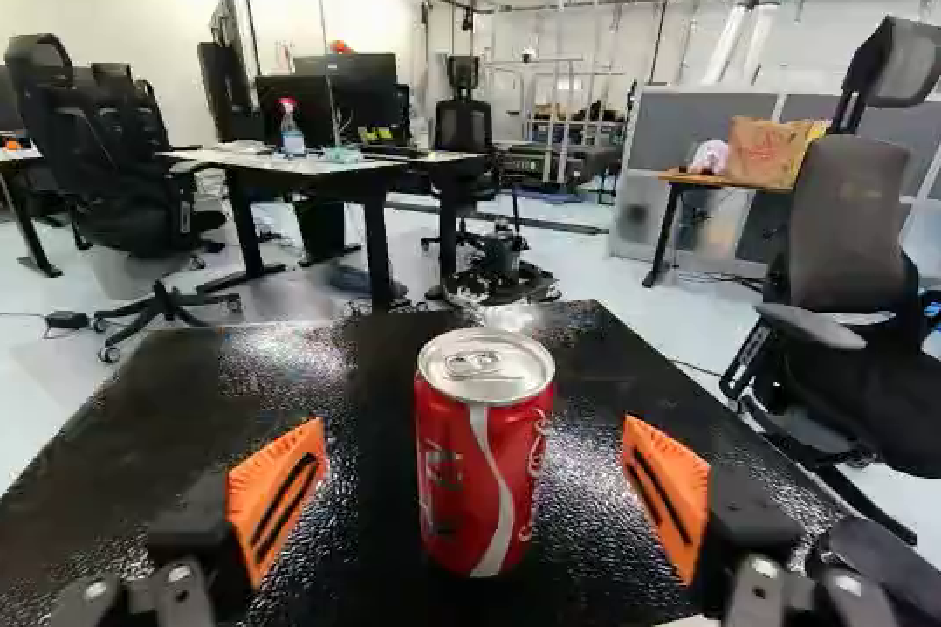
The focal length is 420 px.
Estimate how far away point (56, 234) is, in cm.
353.2
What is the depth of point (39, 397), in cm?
157.3
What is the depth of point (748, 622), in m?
0.10
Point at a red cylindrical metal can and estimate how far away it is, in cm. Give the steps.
Position in the image: (480, 475)
Endpoints: (416, 452), (543, 452)
Size in pixels = 543 - 416 = 127 px
True size: about 5.0 cm
Depth = focal length * true size / size in pixels = 420 * 5.0 / 127 = 16.5 cm
